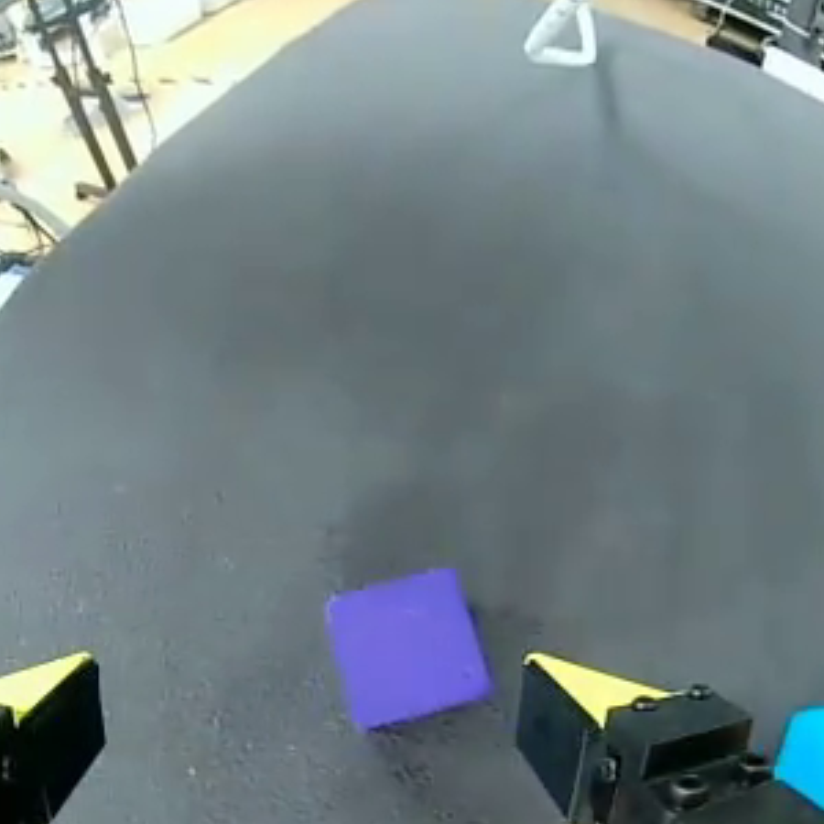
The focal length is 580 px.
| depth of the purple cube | 11.8 centimetres. |
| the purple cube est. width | 3.0 centimetres. |
